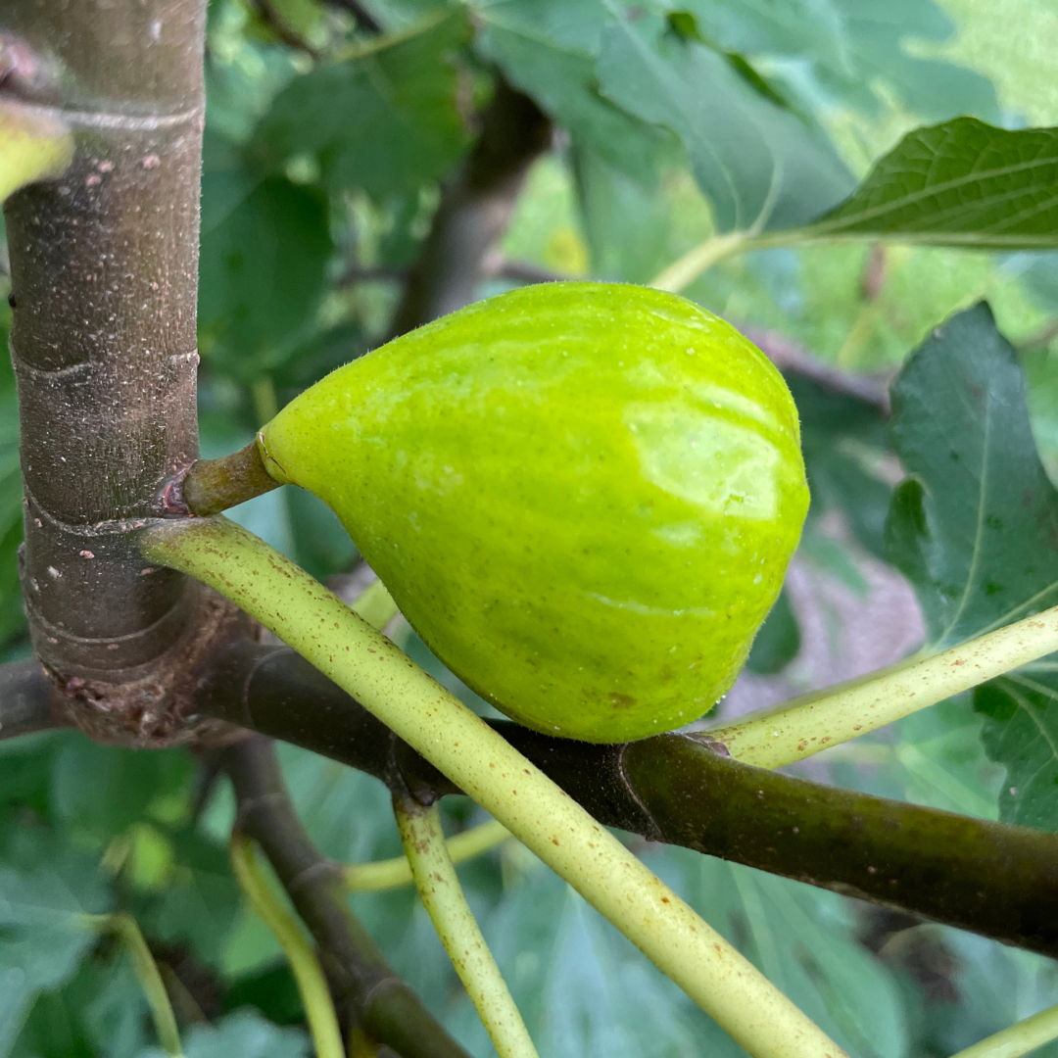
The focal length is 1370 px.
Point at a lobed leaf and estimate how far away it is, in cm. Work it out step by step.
Position in the image: (723, 127)
Edge pixels: (606, 29), (822, 210)
Apparent size = sqrt((822 - 606)^2 + (210 - 29)^2) = 282 px
Actual size ≈ 4.3 cm
Depth = focal length * actual size / apparent size = 1370 * 4.3 / 282 = 20.9 cm
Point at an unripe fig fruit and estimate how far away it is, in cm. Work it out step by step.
Position in the image: (565, 499)
Edge pixels: (307, 393), (781, 583)
Apparent size = sqrt((781 - 307)^2 + (583 - 393)^2) = 511 px
Actual size ≈ 4.8 cm
Depth = focal length * actual size / apparent size = 1370 * 4.8 / 511 = 12.9 cm
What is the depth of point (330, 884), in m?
0.179
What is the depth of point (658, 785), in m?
0.132
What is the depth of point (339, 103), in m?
0.246
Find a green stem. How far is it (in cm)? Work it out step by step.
Position in the image: (405, 868)
Edge pixels: (347, 885), (510, 832)
Apparent size = sqrt((510 - 347)^2 + (885 - 832)^2) = 171 px
Actual size ≈ 2.3 cm
Depth = focal length * actual size / apparent size = 1370 * 2.3 / 171 = 18.4 cm
